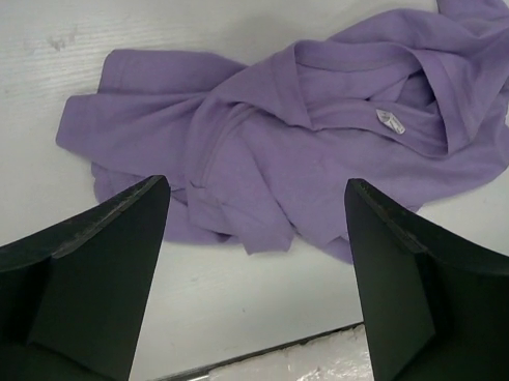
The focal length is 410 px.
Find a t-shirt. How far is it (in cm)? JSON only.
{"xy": [315, 134], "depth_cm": 34.5}
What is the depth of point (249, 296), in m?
0.391
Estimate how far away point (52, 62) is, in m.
0.374
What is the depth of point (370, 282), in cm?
11.2
